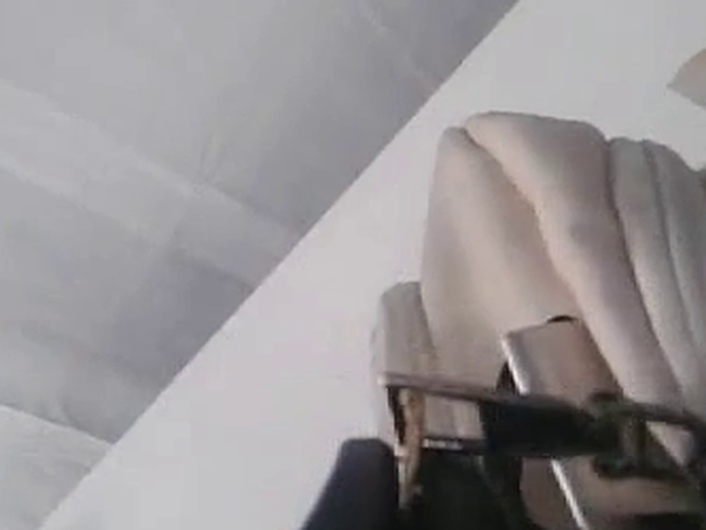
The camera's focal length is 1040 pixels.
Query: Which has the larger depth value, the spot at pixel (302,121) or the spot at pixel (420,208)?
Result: spot at pixel (302,121)
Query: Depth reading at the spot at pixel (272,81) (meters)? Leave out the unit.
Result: 0.730
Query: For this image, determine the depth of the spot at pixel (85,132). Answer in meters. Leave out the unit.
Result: 0.727
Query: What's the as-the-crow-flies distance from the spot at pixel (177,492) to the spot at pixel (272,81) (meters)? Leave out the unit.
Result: 0.285
